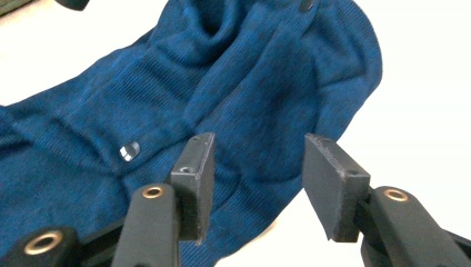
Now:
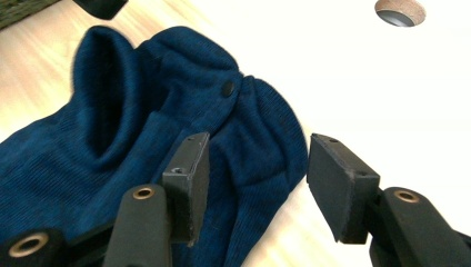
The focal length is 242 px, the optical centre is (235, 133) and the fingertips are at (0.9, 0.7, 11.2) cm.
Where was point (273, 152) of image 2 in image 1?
[352, 57]
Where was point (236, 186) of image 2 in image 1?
[320, 84]
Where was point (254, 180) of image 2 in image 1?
[339, 78]
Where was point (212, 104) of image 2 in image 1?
[292, 18]
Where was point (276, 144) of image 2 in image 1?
[355, 49]
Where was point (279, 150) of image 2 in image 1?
[358, 55]
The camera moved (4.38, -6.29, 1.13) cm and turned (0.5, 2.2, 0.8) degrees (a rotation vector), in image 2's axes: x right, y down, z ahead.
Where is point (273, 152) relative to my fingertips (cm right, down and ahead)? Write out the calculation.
Match in image 1: (352, 57)
Lens distortion: small
Without the rotation = (352, 57) rotated by (-0.5, -2.2, -0.8) degrees = (339, 59)
Shift in y = 59 - 152 = -93 px
Pixels from centre = 59 - 133 = -74 px
Depth = (focal length × move down - pixels from centre × move ahead) / shift = (242 × (-6.29) - (-74) × 1.13) / (-93) = (-1522.18 - (-83.62)) / (-93) = -1438.56 / (-93) = 15.5 cm
Right of the camera = (x - centre x) × depth / focal length = (273 - 235) × 15.5 / 242 = 2.4 cm
Down from the camera = (y - centre y) × depth / focal length = (152 - 133) × 15.5 / 242 = 1.2 cm
From the fingertips = (right, down, depth) - fingertips = (2.4, 1.2, 15.5) - (0.9, 0.7, 11.2) = (1.5, 0.5, 4.3) cm
Would the fingertips close on that exact spot? no
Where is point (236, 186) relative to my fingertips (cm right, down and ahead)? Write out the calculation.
Match in image 1: (320, 84)
Lens distortion: small
Without the rotation = (320, 84) rotated by (-0.5, -2.2, -0.8) degrees = (309, 86)
Shift in y = 86 - 186 = -100 px
Pixels from centre = 86 - 133 = -47 px
Depth = (focal length × move down - pixels from centre × move ahead) / shift = (242 × (-6.29) - (-47) × 1.13) / (-100) = (-1522.18 - (-53.11)) / (-100) = -1469.07 / (-100) = 14.7 cm
Right of the camera = (x - centre x) × depth / focal length = (236 - 235) × 14.7 / 242 = 0.1 cm
Down from the camera = (y - centre y) × depth / focal length = (186 - 133) × 14.7 / 242 = 3.2 cm
From the fingertips = (right, down, depth) - fingertips = (0.1, 3.2, 14.7) - (0.9, 0.7, 11.2) = (-0.8, 2.5, 3.5) cm
Would the fingertips close on that exact spot? no
